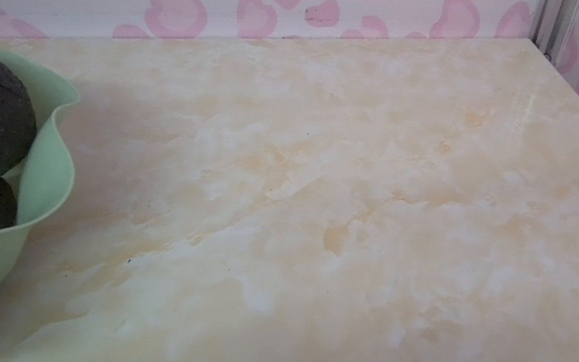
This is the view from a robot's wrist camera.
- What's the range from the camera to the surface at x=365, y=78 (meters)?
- 0.359 meters
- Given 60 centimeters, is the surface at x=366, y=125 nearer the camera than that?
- yep
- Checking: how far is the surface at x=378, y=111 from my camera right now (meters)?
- 0.323 meters
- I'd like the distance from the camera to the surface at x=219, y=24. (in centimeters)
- 45.2 centimeters
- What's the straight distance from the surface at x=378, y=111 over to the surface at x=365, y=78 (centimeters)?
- 4.9 centimeters
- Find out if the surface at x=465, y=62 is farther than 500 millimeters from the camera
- nope
